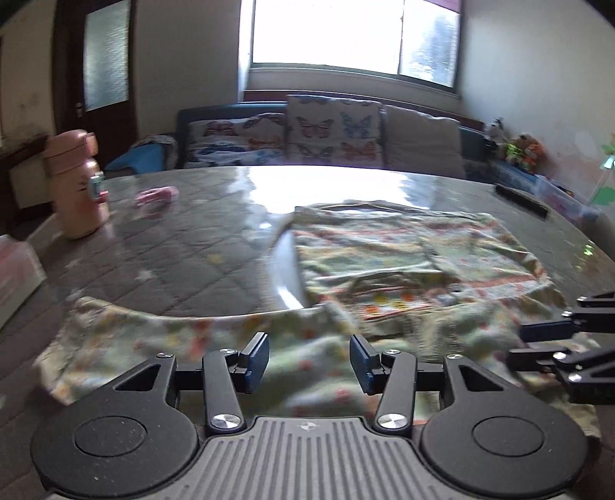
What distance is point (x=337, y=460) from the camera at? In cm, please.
Close to 4.7 centimeters.
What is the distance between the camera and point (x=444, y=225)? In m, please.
The camera is 0.390 meters from point (x=444, y=225).
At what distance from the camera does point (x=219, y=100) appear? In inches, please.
That's 64.7 inches.
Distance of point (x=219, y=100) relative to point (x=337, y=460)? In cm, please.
~209.4 centimeters
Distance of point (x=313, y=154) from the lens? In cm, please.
Roughly 165.5 centimeters from the viewpoint.
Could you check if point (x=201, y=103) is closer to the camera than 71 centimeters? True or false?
false
